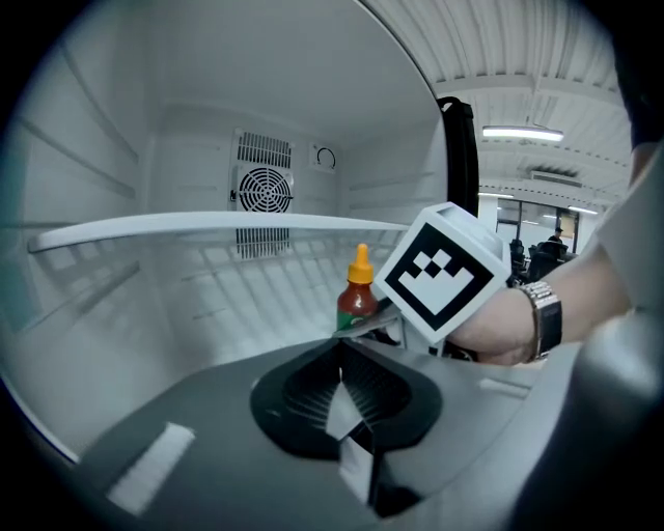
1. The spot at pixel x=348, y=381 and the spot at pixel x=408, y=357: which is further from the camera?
the spot at pixel x=348, y=381
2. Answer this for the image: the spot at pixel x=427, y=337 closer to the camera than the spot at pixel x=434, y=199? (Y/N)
Y
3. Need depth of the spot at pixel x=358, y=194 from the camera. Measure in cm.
29.9 cm
